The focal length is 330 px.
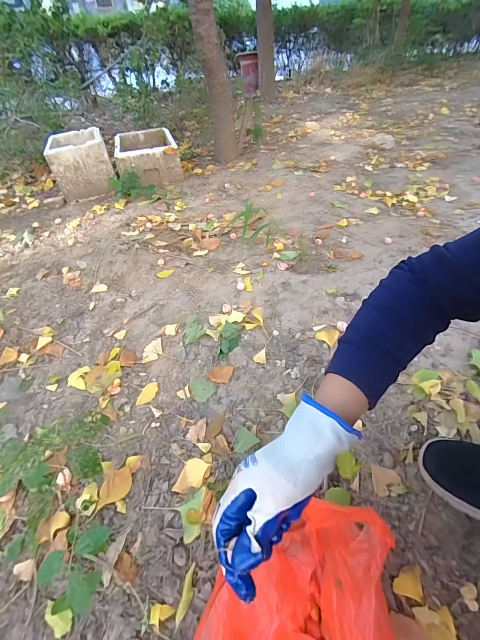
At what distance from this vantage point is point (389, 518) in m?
0.501

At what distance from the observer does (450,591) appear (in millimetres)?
446

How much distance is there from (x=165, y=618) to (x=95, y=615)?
0.287ft

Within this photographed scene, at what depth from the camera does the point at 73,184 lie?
4.602ft

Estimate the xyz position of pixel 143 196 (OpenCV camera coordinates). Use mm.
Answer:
(-421, -541, 1394)

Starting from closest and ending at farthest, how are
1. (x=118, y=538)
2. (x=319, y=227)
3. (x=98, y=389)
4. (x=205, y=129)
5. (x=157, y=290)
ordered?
(x=118, y=538)
(x=98, y=389)
(x=157, y=290)
(x=319, y=227)
(x=205, y=129)

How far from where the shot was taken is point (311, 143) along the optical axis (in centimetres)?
192.3

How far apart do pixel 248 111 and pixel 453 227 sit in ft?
5.592

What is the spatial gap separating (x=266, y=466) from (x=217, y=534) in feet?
0.240

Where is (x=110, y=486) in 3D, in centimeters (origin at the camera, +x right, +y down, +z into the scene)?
(-20.1, 25.4, 54.7)

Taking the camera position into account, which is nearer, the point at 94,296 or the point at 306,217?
the point at 94,296

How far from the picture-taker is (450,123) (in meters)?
2.022

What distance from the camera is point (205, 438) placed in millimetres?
593

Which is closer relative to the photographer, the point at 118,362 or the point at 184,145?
the point at 118,362

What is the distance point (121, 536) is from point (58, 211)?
4.343 ft

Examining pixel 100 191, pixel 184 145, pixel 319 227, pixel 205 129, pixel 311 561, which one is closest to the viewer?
pixel 311 561

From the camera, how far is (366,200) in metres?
1.326

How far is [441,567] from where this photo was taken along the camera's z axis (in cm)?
46.4

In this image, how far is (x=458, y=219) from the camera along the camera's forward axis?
1.148 meters

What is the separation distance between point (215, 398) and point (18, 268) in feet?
2.799

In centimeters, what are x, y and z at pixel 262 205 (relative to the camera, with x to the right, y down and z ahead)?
(9.0, -47.2, 130.1)

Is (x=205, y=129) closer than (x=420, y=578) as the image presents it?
No

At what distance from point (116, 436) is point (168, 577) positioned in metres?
0.235
